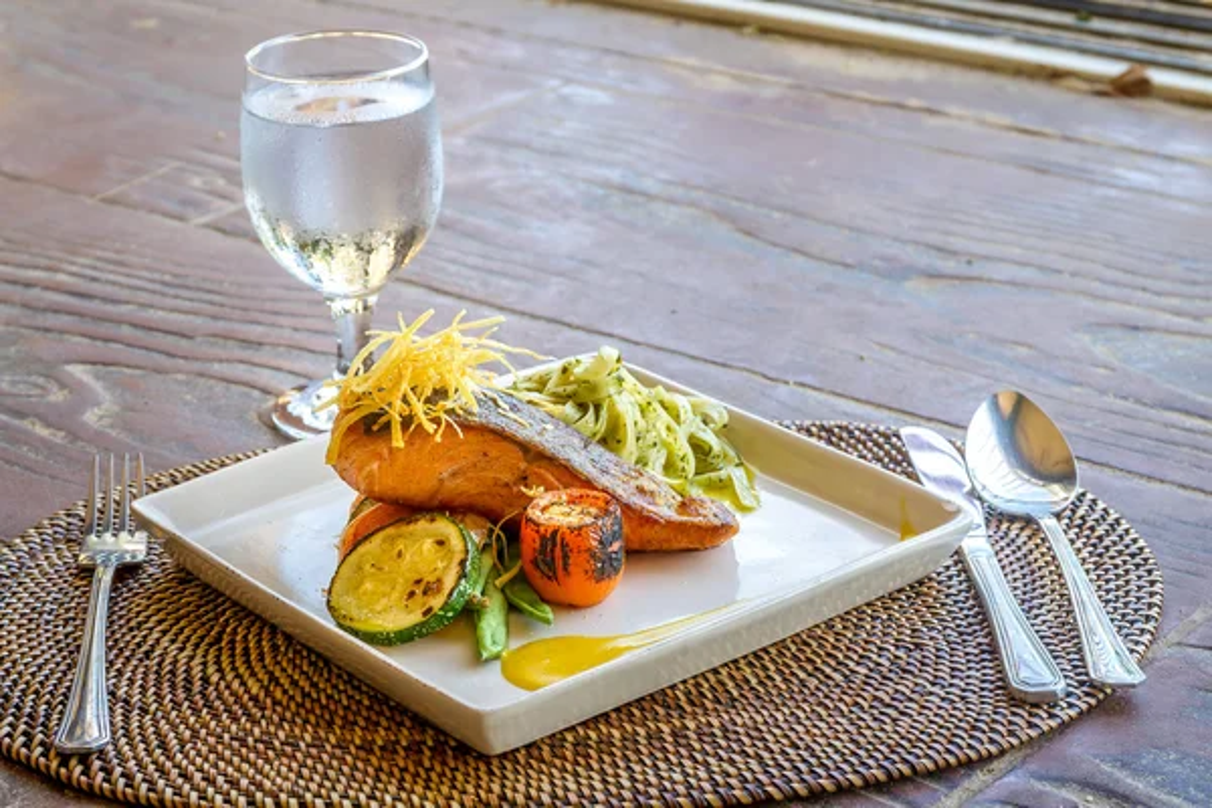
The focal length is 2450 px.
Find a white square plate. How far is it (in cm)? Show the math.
Location: (724, 586)
Endpoints: (196, 574), (960, 538)
Size in the image = √((960 − 196)² + (574 − 538)²) = 765 px
True size ≈ 28.7 cm
Distance from the camera = focal length × true size / size in the image = 2450 × 28.7 / 765 = 91.9 cm
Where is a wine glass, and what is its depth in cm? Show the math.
Location: (338, 176)
Endpoints: (326, 431), (346, 31)
Size in the image = √((346 − 326)² + (431 − 31)²) = 400 px
True size ≈ 16.9 cm
Distance from the camera = focal length × true size / size in the image = 2450 × 16.9 / 400 = 103.5 cm
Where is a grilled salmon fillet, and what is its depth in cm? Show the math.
Location: (520, 469)
Endpoints: (342, 441), (734, 518)
Size in the image = √((734 − 342)² + (518 − 441)²) = 399 px
True size ≈ 15.0 cm
Distance from the camera = focal length × true size / size in the image = 2450 × 15.0 / 399 = 92.1 cm
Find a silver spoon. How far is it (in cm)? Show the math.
Location: (1039, 493)
Endpoints: (990, 396), (1124, 685)
Size in the image = √((1124 − 990)² + (685 − 396)²) = 319 px
True size ≈ 12.9 cm
Distance from the camera = focal length × true size / size in the image = 2450 × 12.9 / 319 = 99.1 cm
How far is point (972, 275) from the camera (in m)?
1.28
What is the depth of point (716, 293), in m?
1.25
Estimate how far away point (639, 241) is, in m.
1.33
